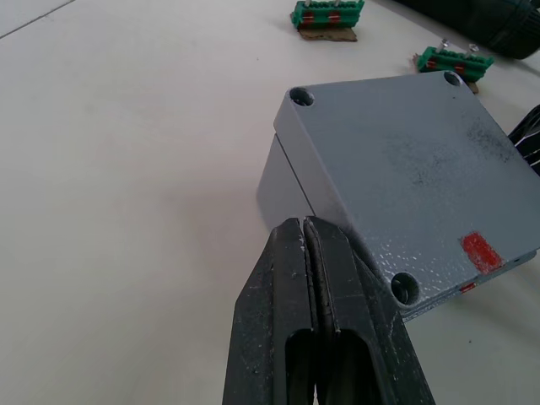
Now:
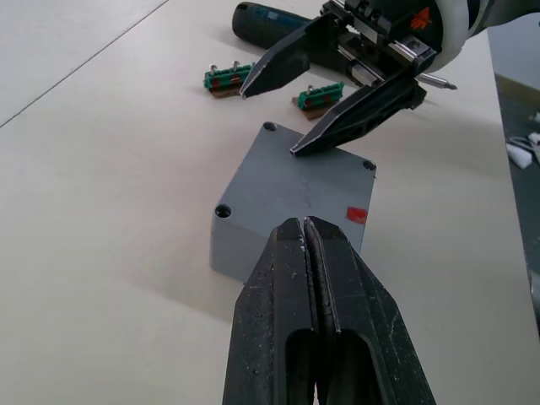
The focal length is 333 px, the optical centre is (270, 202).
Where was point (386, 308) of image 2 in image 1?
on the gripper
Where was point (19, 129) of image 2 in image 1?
[51, 36]
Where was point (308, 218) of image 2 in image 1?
on the gripper
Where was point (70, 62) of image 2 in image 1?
out of view
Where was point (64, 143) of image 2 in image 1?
[107, 63]
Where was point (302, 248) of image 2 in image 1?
on the gripper
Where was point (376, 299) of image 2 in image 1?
on the gripper
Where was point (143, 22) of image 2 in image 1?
out of view
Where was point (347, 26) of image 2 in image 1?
out of view
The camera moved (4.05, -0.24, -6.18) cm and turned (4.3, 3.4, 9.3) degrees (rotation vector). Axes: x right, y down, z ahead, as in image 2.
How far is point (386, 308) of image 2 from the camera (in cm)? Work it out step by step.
In image 1: it moves with the camera, so can't triangulate
Estimated depth ≈ 6.4 cm
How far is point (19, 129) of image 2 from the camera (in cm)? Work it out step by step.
In image 1: (51, 36)
Lens distortion: small
Without the rotation = (51, 36) rotated by (-4.3, -3.4, -9.3) degrees = (6, 99)
Disparity in y = 99 - 129 = -30 px
Pixels from centre = 99 - 202 = -103 px
Depth = (focal length * move down - pixels from centre * move ahead) / disparity = (333 * (-0.24) - (-103) * (-6.18)) / (-30) = (-79.92 - 636.54) / (-30) = -716.46 / (-30) = 23.9 cm
